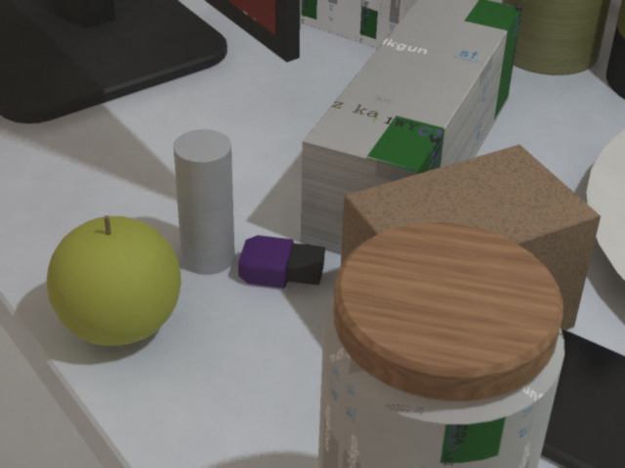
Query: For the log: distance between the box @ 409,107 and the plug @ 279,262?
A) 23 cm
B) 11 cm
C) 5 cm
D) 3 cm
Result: B)
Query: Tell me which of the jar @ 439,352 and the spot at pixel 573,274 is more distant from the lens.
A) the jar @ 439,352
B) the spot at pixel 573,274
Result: B)
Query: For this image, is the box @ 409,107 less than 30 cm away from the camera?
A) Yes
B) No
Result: B)
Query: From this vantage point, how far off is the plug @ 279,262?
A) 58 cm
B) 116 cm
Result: A)
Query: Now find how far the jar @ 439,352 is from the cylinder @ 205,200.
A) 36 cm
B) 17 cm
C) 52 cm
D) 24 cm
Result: D)
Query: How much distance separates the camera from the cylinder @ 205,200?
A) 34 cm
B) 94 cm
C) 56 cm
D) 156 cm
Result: C)
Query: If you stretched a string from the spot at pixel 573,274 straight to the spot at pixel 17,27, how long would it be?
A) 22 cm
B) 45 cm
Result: B)
